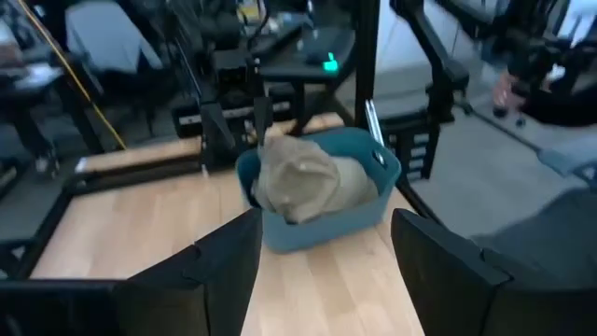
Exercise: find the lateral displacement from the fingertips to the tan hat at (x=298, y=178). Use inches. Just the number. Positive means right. -0.6
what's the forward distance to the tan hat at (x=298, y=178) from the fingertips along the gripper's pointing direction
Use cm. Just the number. 39.6
